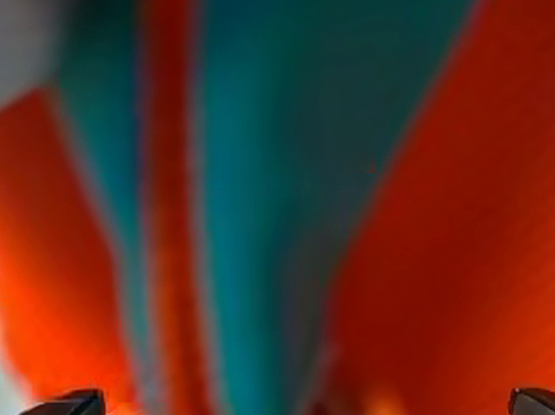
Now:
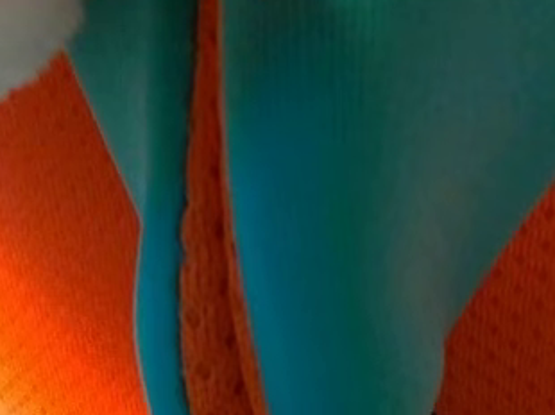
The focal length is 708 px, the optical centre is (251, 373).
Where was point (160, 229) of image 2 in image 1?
moved
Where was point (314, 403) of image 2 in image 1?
out of view
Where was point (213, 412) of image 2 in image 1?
moved
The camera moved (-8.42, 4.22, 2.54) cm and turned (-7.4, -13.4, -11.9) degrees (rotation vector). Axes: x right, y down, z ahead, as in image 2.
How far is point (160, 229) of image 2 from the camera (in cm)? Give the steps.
Same point in image 1: it moved, so can't triangulate
Estimated depth ≈ 6.1 cm
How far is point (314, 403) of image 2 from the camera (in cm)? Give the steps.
Same point in image 1: out of view, so can't triangulate
Estimated depth ≈ 6.5 cm
